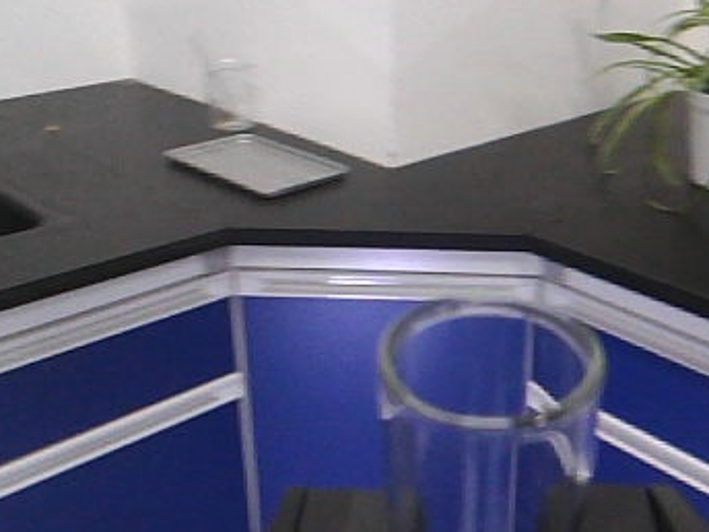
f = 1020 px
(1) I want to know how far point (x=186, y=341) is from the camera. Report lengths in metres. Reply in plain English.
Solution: It's roughly 1.26 m from the lens.
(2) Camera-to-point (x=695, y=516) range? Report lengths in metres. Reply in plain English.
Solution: That's 0.10 m.
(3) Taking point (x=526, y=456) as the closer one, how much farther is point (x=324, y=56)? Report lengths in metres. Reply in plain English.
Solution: 1.36 m, approximately.
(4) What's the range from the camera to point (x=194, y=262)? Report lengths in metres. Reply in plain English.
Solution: 1.23 m or so.
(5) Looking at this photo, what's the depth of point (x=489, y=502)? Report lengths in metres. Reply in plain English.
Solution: Point (x=489, y=502) sits about 0.10 m away.
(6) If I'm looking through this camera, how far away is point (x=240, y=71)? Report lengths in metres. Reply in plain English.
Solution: 1.57 m.
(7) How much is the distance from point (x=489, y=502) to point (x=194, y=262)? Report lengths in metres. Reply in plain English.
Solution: It comes to 1.15 m.
